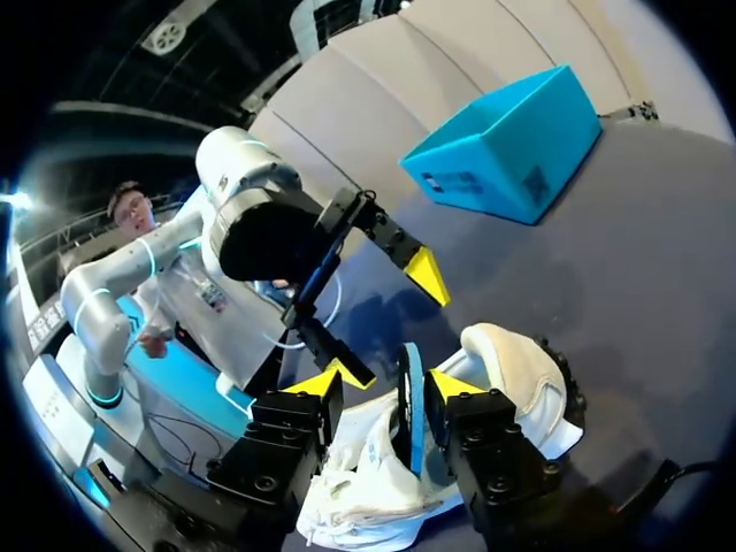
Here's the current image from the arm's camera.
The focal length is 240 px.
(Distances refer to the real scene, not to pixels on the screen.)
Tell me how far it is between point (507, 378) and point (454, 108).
79 inches

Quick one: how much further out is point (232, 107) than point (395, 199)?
70 inches

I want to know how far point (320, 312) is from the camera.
28 inches

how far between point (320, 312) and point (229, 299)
14 inches

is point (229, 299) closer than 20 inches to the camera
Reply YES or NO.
NO

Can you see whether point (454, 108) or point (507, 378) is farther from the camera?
point (454, 108)

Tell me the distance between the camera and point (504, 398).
3 inches

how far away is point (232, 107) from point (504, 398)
248 inches

